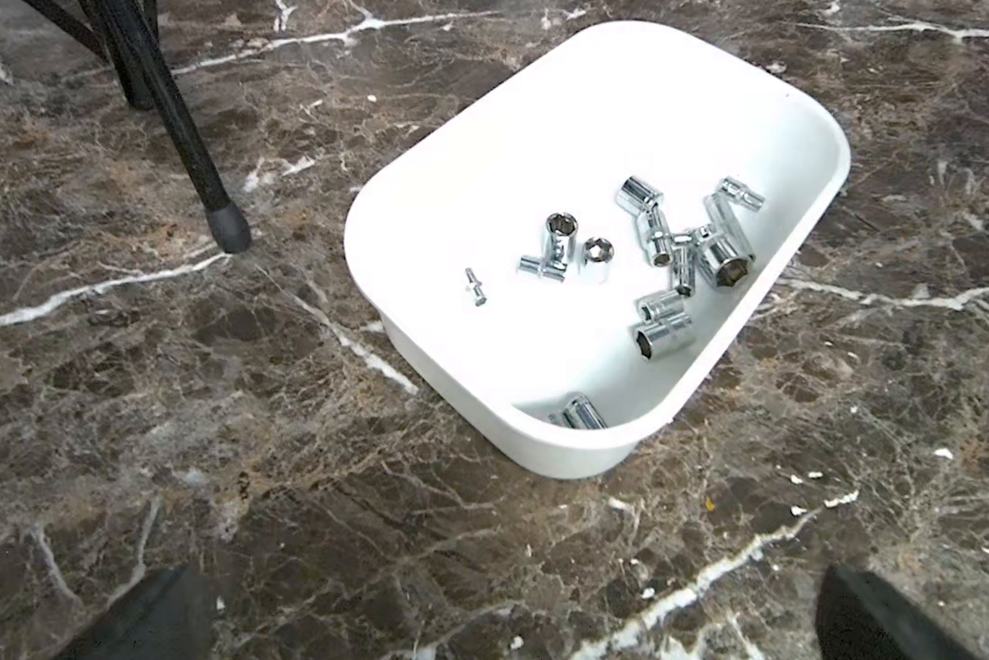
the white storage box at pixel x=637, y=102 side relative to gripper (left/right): right
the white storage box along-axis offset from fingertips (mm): 328
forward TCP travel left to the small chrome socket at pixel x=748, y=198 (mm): 276
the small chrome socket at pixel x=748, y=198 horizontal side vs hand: right
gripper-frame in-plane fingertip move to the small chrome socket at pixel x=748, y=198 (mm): right 135, down 55
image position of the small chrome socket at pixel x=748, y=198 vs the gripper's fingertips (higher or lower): higher
